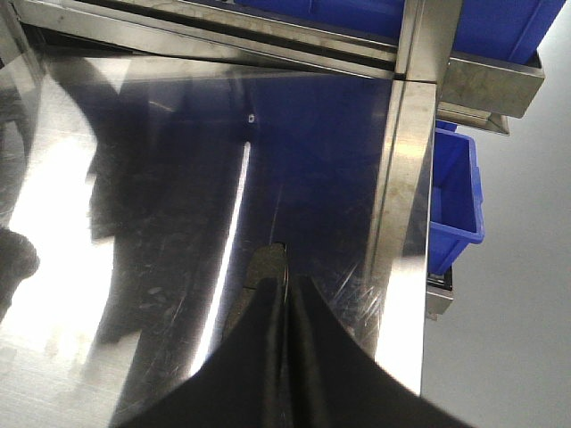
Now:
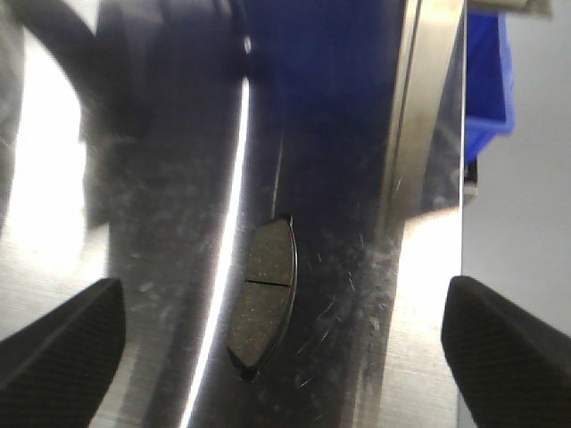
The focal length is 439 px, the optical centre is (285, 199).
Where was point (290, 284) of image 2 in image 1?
[282, 293]
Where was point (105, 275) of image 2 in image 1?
[119, 279]
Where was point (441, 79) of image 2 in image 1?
[412, 158]
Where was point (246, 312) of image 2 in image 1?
[242, 311]
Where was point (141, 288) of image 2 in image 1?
[150, 291]
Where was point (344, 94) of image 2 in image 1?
[335, 162]
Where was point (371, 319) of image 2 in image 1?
[348, 328]
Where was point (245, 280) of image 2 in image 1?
[243, 287]
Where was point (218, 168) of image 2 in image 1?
[226, 206]
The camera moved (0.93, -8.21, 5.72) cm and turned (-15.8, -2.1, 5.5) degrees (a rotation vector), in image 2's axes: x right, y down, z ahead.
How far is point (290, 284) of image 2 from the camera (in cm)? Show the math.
In image 1: (282, 293)
Lens distortion: small
Corrected for the turn = (282, 293) rotated by (15.8, 2.1, -5.5) degrees = (301, 170)
Parallax in y = 170 - 284 = -114 px
Pixels from centre = 170 - 199 = -29 px
Depth = (focal length * move down - pixels from centre * move ahead) / parallax = (439 * (-8.21) - (-29) * 5.72) / (-114) = (-3604.19 - (-165.88)) / (-114) = -3438.31 / (-114) = 30.2 cm
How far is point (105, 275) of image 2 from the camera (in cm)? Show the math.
In image 1: (119, 279)
Lens distortion: small
Corrected for the turn = (119, 279) rotated by (15.8, 2.1, -5.5) degrees = (142, 171)
Parallax in y = 171 - 275 = -104 px
Pixels from centre = 171 - 199 = -28 px
Depth = (focal length * move down - pixels from centre * move ahead) / parallax = (439 * (-8.21) - (-28) * 5.72) / (-104) = (-3604.19 - (-160.16)) / (-104) = -3444.03 / (-104) = 33.1 cm
